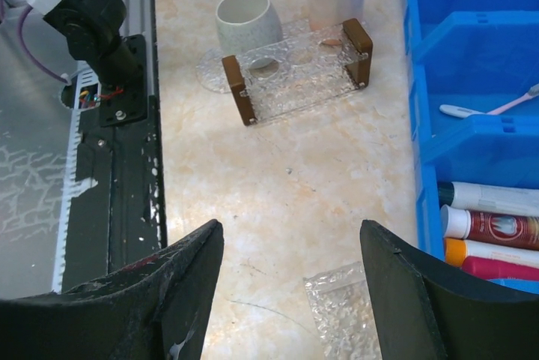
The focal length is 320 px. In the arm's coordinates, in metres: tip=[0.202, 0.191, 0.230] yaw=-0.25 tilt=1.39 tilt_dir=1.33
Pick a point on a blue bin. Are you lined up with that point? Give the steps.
Blue bin: pixel (483, 52)
Spot straight below the gripper: (309, 305)
Error right in the image ~ 0.217 m
Error up in the image ~ 0.272 m
Image right, in the arm's axes = (cos(yaw), sin(yaw)) = (cos(-0.25), sin(-0.25)) = (0.969, -0.247)
Image up, in the arm's axes = (-sin(yaw), cos(yaw)) = (0.247, 0.969)
Move = error right * image right + error up * image up = 0.217 * (0.969, -0.247) + 0.272 * (0.247, 0.969) = (0.277, 0.210) m
Target = tip + move = (0.202, 0.191) + (0.277, 0.210) = (0.479, 0.401) m
Length of the move = sqrt(0.277**2 + 0.210**2) = 0.348 m
Lined up (within 0.02 m)? 0.348 >= 0.02, so no
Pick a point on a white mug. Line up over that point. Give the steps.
White mug: pixel (247, 19)
Spot straight below the gripper: (309, 305)
Error right in the image ~ -0.084 m
Error up in the image ~ 0.390 m
Image right, in the arm's axes = (cos(yaw), sin(yaw)) = (cos(-0.25), sin(-0.25)) = (0.969, -0.247)
Image up, in the arm's axes = (-sin(yaw), cos(yaw)) = (0.247, 0.969)
Move = error right * image right + error up * image up = -0.084 * (0.969, -0.247) + 0.390 * (0.247, 0.969) = (0.015, 0.399) m
Target = tip + move = (0.202, 0.191) + (0.015, 0.399) = (0.217, 0.590) m
Length of the move = sqrt(0.015**2 + 0.399**2) = 0.399 m
Lined up already (within 0.02 m)? 0.399 >= 0.02, so no
